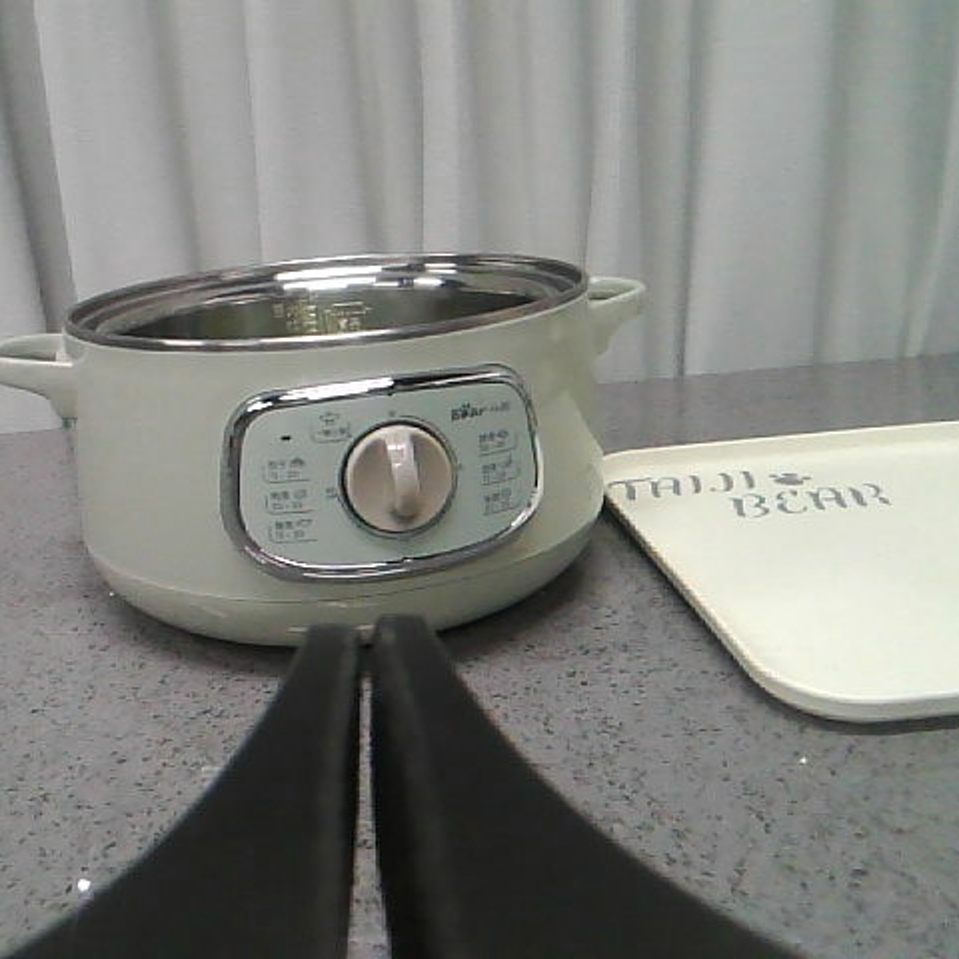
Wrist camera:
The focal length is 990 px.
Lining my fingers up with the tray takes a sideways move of 22.2 cm to the right.
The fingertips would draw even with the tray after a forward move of 28.5 cm.
